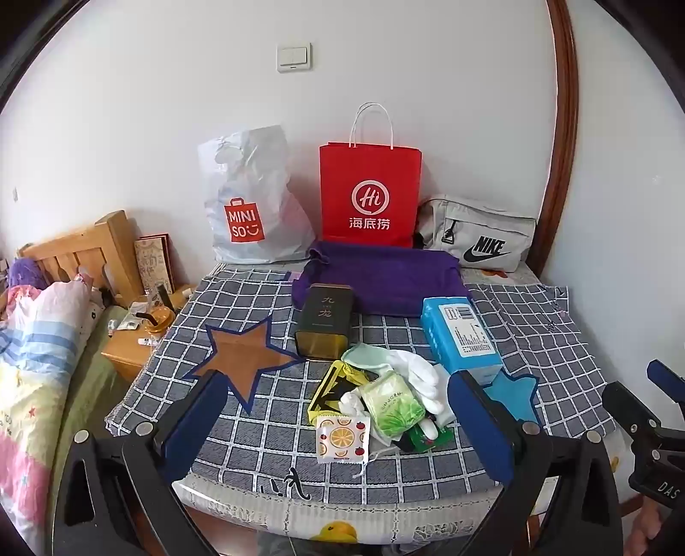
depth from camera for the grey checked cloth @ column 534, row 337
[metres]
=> approximately 0.424 metres
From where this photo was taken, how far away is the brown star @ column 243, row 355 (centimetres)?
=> approximately 40.1 centimetres
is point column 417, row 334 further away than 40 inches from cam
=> no
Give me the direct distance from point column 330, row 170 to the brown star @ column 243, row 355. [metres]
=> approximately 0.420 metres
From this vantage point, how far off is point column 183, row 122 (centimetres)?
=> approximately 53.7 centimetres
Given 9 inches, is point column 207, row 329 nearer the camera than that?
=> no
